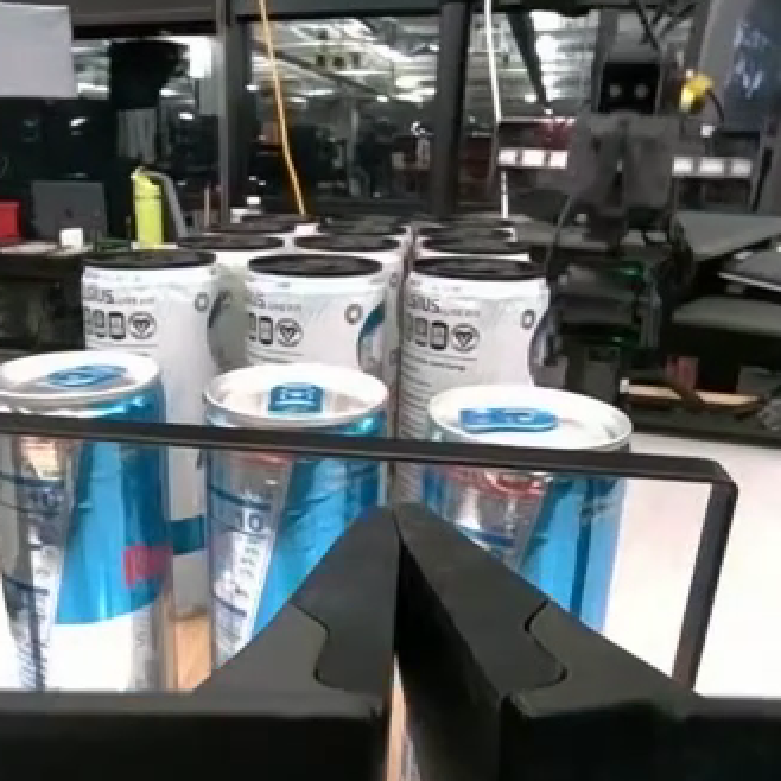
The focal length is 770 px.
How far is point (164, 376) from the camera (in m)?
0.303
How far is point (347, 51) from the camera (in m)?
3.293
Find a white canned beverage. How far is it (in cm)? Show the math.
Pixel: (314, 290)
Endpoints: (251, 310), (386, 317)
Size in pixels = √((386 - 251)² + (317 - 310)²) = 135 px
True size ≈ 5.4 cm
Distance from the camera = focal length × true size / size in pixels = 770 × 5.4 / 135 = 30.8 cm
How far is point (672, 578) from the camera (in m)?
0.463
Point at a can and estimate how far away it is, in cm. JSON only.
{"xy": [288, 499], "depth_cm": 19.5}
